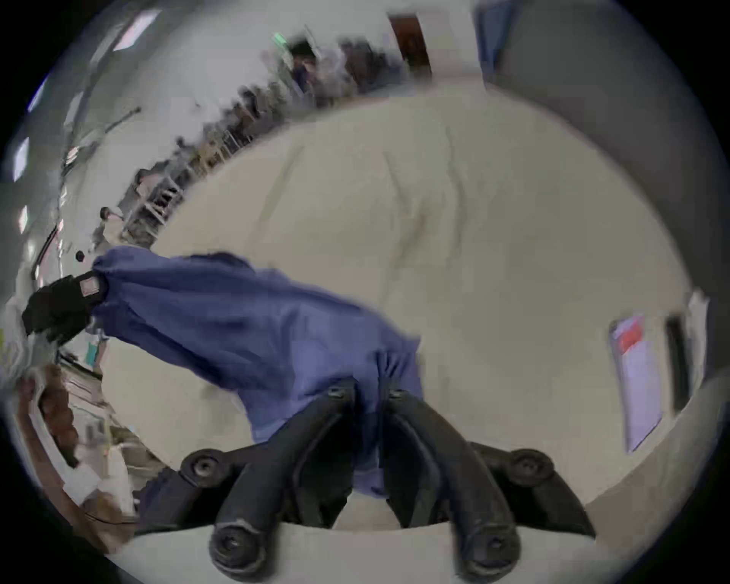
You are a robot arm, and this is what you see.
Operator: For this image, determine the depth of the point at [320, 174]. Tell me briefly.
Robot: In this image, the depth of the point at [320, 174] is roughly 0.469 m.
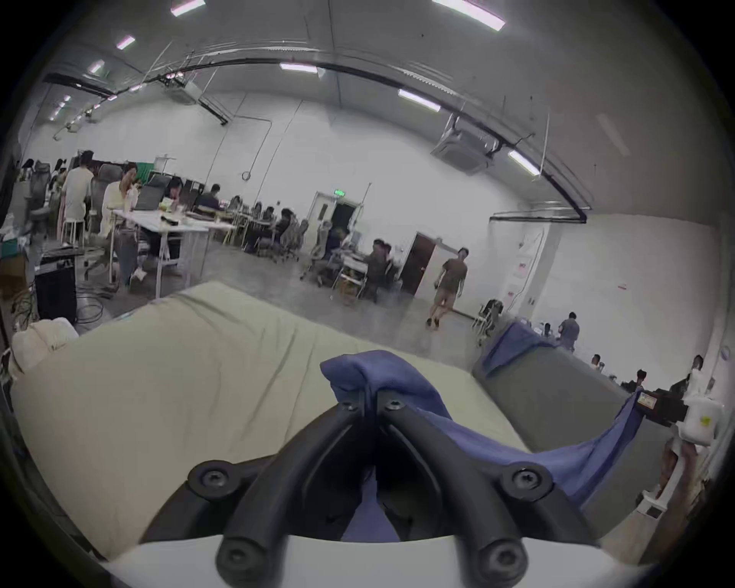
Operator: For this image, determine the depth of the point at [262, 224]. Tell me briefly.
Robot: In this image, the depth of the point at [262, 224] is roughly 4.335 m.
